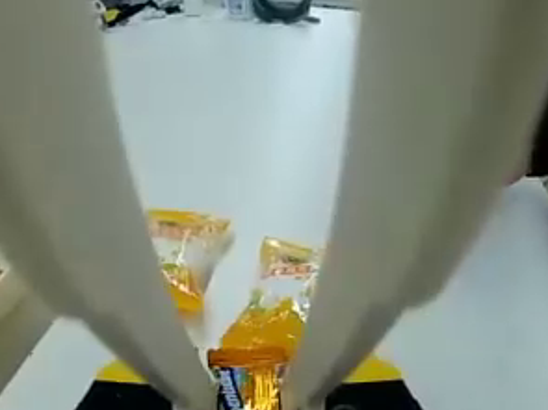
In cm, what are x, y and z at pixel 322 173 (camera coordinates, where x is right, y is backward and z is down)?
(3.6, -28.7, -2.3)

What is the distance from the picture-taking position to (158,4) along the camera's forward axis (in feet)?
4.030

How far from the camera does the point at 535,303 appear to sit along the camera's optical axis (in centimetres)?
17.9

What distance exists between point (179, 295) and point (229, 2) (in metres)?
1.085

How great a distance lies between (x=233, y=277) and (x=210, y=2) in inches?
52.54

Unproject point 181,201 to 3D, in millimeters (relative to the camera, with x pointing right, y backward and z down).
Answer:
(-60, -248, -2)

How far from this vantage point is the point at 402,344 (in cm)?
16.2

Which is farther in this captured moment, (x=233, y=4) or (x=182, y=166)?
(x=233, y=4)

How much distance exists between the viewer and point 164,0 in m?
1.233

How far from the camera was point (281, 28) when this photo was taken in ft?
3.030

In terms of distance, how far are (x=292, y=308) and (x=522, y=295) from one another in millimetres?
136

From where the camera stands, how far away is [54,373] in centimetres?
13.3

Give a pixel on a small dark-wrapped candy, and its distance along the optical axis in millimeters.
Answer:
[242,396], 106 millimeters

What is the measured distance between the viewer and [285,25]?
3.194 ft

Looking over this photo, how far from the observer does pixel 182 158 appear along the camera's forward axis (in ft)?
0.971

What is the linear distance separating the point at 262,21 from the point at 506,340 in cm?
103.7

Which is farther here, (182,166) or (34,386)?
(182,166)

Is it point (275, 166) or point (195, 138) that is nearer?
point (275, 166)
